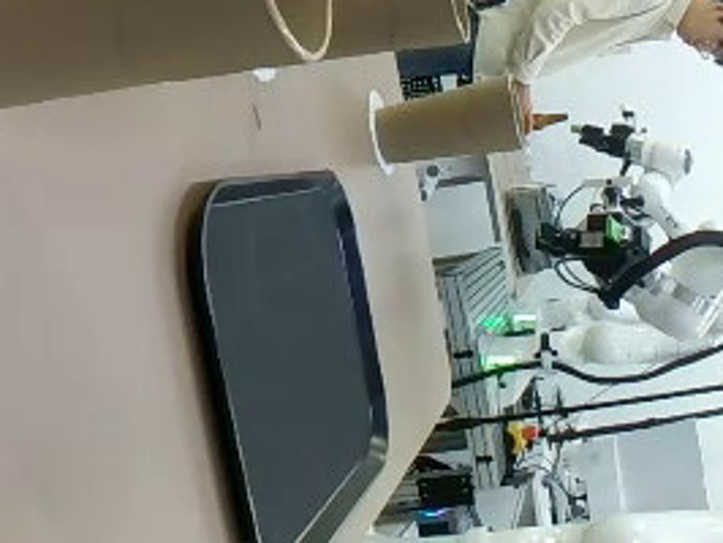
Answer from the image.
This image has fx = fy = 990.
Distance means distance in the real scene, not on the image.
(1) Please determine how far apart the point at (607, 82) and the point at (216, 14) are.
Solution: 343.5 cm.
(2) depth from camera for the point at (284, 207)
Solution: 73.7 cm.
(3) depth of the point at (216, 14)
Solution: 27.2 cm.
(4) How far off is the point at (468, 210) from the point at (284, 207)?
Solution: 258.4 cm.
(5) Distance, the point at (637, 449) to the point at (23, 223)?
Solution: 255.8 cm.
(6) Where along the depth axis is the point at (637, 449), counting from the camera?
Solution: 272.6 cm.
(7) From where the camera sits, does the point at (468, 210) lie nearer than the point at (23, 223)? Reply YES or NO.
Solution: NO.
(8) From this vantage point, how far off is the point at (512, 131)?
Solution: 102.8 cm.
